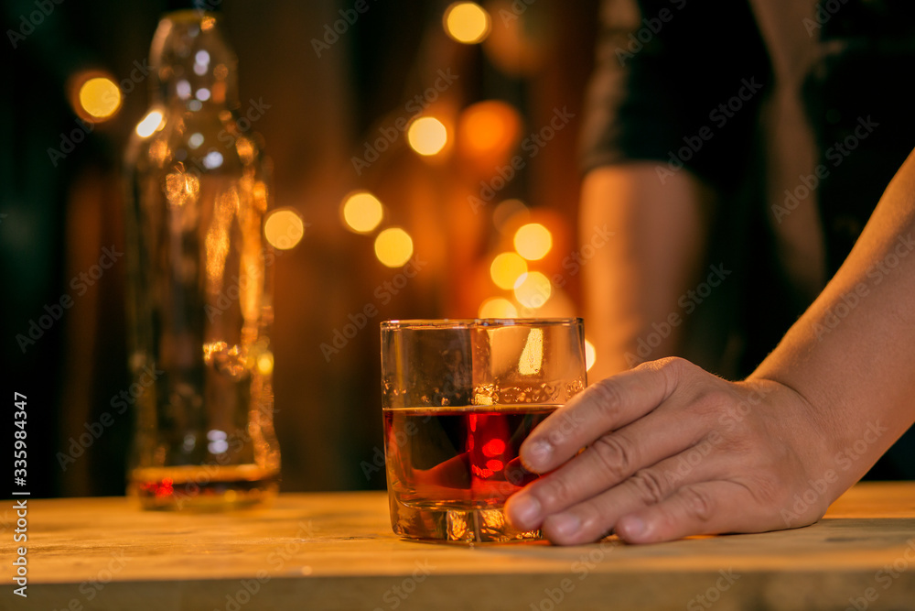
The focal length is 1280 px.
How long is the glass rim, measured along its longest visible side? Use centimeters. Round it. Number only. 8
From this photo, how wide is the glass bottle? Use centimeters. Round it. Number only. 8
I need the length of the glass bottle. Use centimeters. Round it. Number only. 28
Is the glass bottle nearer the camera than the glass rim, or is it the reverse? glass rim
